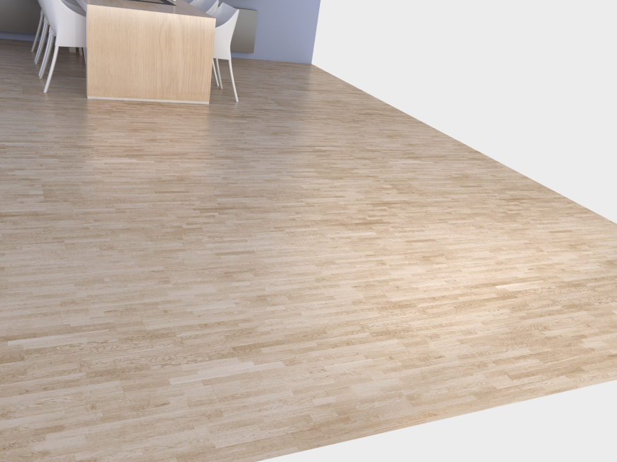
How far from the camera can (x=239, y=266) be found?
9.50ft

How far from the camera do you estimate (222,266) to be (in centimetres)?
287

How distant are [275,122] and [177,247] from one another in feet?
8.43

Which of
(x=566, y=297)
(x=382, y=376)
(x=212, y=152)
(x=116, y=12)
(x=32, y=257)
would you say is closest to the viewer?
(x=382, y=376)

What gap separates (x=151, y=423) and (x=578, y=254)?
2715mm

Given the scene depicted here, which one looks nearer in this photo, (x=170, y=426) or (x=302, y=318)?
(x=170, y=426)

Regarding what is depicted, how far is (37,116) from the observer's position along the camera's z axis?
14.8 feet

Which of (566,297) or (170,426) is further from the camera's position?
(566,297)

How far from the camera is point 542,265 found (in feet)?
11.2

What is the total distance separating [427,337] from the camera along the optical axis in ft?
8.42

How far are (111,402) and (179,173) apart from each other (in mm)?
2125

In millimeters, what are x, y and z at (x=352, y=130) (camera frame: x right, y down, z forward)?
(387, -876, 5483)

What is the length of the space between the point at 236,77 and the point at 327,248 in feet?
13.4

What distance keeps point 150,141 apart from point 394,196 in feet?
5.61

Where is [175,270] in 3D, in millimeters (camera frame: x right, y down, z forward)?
(-584, 172, 2782)

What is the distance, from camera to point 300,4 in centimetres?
793

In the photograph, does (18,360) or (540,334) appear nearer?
(18,360)

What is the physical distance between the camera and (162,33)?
5149mm

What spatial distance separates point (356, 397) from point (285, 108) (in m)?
4.09

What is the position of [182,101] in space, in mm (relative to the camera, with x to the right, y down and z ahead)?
(-1078, -1106, 5453)

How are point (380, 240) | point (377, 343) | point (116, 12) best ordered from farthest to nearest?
point (116, 12), point (380, 240), point (377, 343)

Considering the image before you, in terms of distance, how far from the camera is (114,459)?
1.75 m

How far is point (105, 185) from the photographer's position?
139 inches
